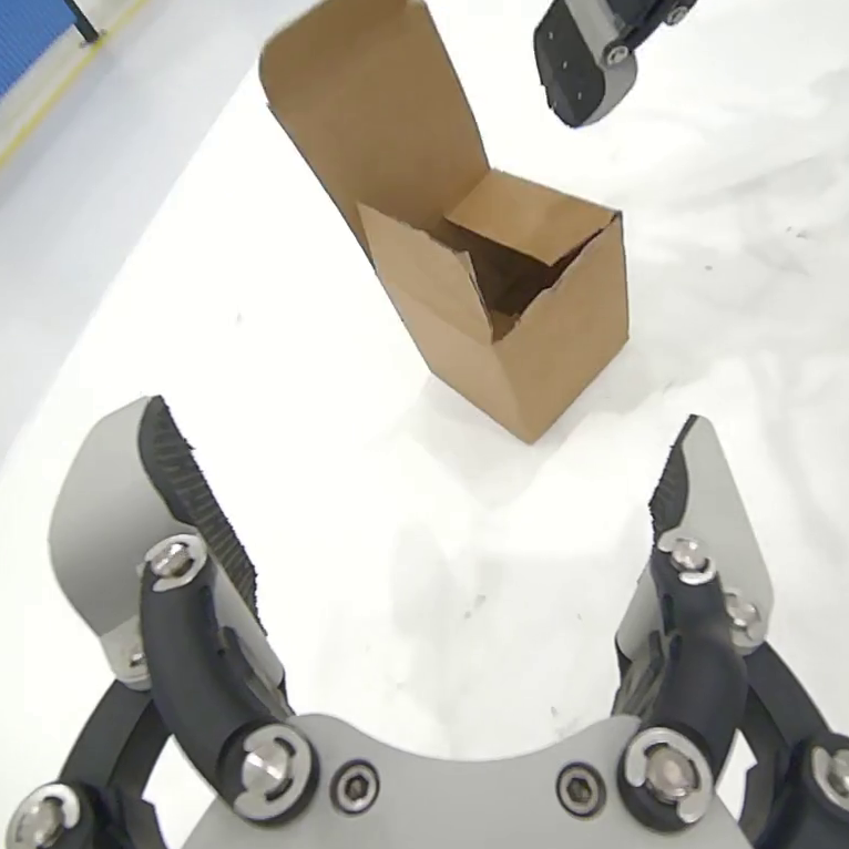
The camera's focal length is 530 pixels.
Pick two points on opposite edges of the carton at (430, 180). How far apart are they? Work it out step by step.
Real span ≈ 19.3 cm
Edge pixels: (297, 20), (594, 376)
Apparent span = √((594 − 297)² + (376 − 20)²) = 464 px
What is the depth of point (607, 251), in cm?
22.7
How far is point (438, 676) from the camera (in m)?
0.229
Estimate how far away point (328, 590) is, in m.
0.261
